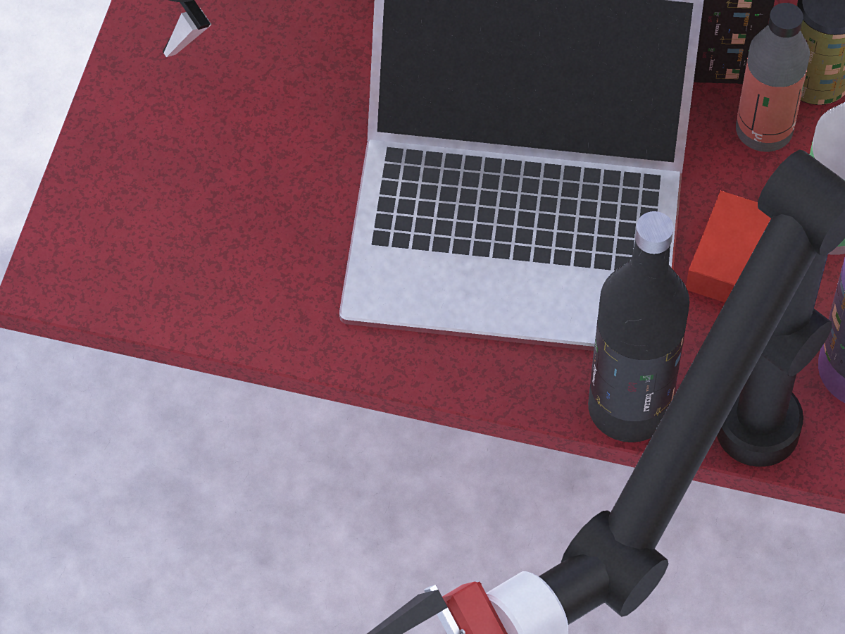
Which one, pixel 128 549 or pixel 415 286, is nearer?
pixel 415 286

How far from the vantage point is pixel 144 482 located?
3.288 metres

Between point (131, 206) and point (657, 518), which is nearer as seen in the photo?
point (657, 518)

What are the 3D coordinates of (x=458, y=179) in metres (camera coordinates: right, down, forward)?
(0.034, -0.130, 2.472)

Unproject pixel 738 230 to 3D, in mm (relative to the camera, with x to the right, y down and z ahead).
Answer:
(293, -80, 2416)

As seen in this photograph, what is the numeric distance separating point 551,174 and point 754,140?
0.199 m

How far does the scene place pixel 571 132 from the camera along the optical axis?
2469 mm

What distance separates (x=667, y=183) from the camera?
2471 mm

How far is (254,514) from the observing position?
3265 millimetres

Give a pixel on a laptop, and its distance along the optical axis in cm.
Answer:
(515, 160), 248.3 cm

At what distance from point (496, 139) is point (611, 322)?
0.351 meters

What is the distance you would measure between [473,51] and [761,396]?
1.448 ft

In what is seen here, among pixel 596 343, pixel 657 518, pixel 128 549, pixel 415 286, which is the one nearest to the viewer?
pixel 657 518

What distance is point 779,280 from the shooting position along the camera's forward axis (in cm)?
201.0

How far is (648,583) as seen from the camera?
6.689ft

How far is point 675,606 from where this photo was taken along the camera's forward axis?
3200mm

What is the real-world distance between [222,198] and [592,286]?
1.196 ft

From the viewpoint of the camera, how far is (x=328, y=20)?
8.479 ft
